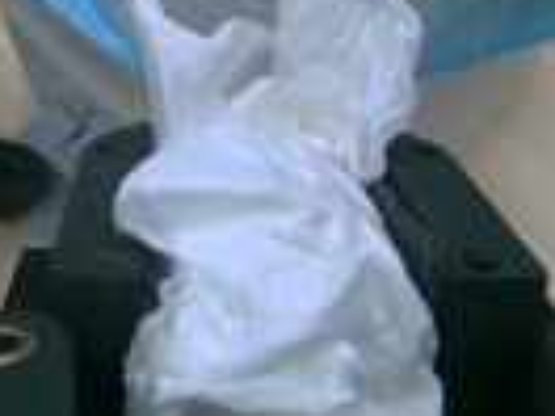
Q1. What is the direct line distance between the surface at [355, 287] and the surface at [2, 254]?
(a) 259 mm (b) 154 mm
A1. a

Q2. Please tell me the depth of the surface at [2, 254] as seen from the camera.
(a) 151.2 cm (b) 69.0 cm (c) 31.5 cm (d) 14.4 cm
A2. c

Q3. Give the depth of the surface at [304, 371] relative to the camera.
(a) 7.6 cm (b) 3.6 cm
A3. a

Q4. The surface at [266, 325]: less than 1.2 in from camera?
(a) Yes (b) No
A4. b

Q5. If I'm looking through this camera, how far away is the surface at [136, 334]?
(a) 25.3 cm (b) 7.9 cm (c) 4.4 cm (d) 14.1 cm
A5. b

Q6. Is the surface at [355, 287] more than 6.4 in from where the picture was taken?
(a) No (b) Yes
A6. a

